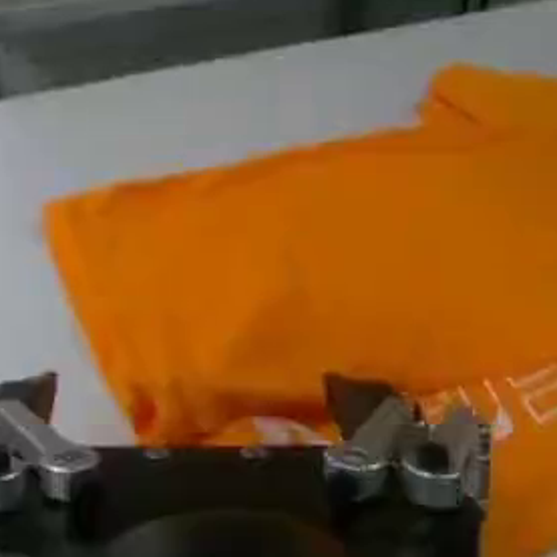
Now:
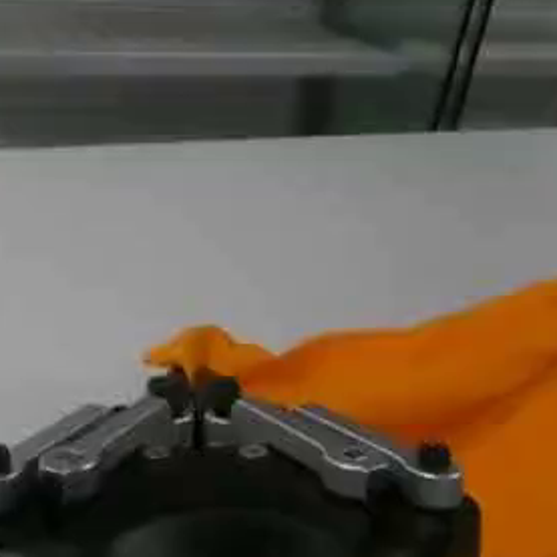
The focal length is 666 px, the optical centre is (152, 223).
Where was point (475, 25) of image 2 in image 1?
out of view
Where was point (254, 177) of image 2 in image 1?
[241, 90]
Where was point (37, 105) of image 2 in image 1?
[78, 46]
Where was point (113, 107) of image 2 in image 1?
[150, 38]
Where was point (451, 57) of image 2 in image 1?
out of view
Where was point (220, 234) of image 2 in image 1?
[205, 142]
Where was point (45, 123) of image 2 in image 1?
[88, 62]
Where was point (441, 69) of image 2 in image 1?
out of view
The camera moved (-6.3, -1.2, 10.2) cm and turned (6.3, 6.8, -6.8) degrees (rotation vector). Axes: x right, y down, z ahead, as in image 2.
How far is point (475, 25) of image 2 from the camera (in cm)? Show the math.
Same point in image 1: out of view, so can't triangulate
Depth ≈ 122.2 cm
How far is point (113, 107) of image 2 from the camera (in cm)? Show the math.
Same point in image 1: (150, 38)
Lens distortion: small
Without the rotation = (150, 38) rotated by (-6.3, -6.8, 6.8) degrees = (89, 110)
Parallax in x = 89 − 113 = -24 px
Pixels from centre = 89 − 152 = -63 px
Depth = (focal length × move right − pixels from centre × move ahead) / parallax = (666 × (-6.3) − (-63) × 10.2) / (-24) = (-4195.8 − (-642.6)) / (-24) = -3553.2 / (-24) = 148.0 cm
